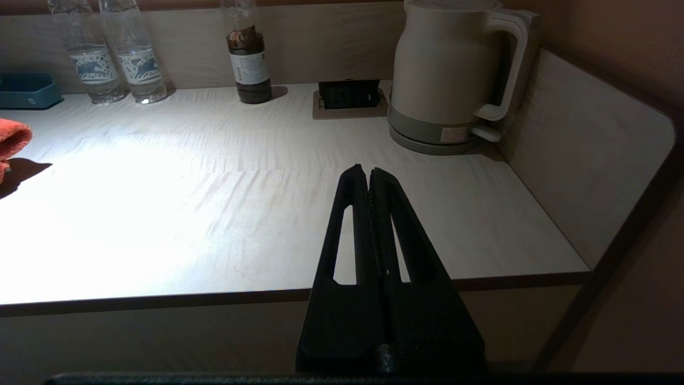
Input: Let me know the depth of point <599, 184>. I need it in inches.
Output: 12.6 inches.
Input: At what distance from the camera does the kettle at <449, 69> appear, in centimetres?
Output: 41.9 centimetres.
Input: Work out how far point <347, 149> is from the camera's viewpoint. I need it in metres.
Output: 0.508 metres.
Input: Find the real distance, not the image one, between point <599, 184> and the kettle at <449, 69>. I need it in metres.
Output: 0.205 metres.
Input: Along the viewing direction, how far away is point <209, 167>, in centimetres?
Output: 48.1 centimetres.
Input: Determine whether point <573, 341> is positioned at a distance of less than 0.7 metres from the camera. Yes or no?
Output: Yes.
